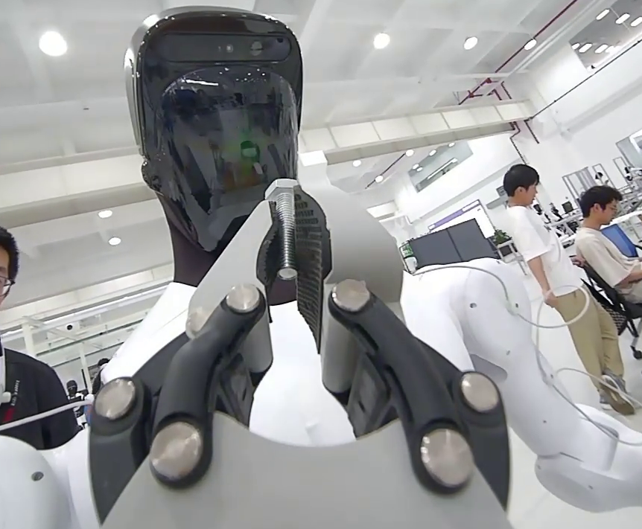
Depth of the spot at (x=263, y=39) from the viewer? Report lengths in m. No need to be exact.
0.3
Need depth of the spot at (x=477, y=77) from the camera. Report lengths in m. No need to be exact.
5.9
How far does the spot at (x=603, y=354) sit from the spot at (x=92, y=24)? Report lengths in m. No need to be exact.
4.6
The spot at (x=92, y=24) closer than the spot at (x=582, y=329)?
no
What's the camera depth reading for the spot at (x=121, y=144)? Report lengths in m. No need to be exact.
4.3
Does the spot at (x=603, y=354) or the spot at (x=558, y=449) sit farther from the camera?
spot at (x=603, y=354)
